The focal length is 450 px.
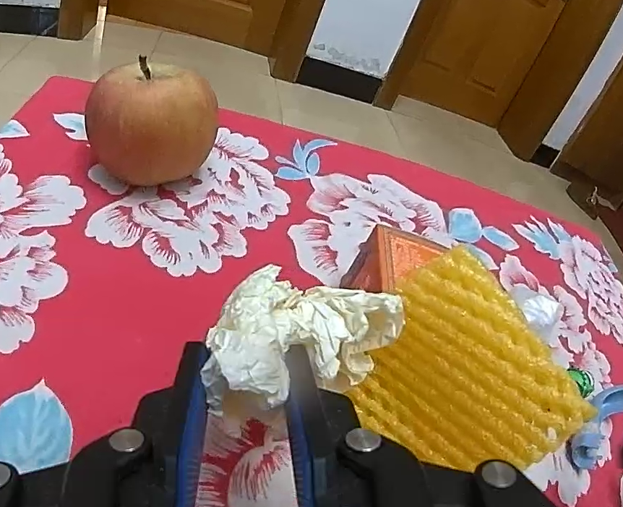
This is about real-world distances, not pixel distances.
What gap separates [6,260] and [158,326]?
7.6cm

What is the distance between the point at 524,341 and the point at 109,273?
0.166m

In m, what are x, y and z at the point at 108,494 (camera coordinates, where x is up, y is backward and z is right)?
(-0.039, -0.059, -0.031)

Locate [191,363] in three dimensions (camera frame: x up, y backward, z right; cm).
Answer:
(-2.6, -10.0, -2.8)

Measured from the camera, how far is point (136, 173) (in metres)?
0.204

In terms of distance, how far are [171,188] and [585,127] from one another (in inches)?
97.57

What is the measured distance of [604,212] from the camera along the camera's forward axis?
7.282 feet

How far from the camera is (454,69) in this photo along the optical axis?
2002mm

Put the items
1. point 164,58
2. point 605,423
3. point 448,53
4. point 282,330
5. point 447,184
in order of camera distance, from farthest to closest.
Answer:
point 448,53 > point 164,58 > point 447,184 > point 605,423 > point 282,330

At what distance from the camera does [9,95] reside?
3.536ft

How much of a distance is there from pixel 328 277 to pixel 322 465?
0.522 ft

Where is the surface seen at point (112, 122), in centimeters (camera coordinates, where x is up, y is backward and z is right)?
(6.1, -18.5, -9.1)

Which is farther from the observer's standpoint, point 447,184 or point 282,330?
point 447,184

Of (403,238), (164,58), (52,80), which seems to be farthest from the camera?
(164,58)

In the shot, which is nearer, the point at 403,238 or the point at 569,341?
the point at 403,238

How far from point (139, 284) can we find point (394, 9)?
5.606 ft

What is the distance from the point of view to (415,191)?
1.063 feet

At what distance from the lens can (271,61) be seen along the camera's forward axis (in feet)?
5.729

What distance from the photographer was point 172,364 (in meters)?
0.164

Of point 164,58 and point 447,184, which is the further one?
point 164,58

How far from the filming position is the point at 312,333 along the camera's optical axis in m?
0.110

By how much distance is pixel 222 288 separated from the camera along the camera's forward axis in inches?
7.84

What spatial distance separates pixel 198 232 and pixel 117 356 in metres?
0.081
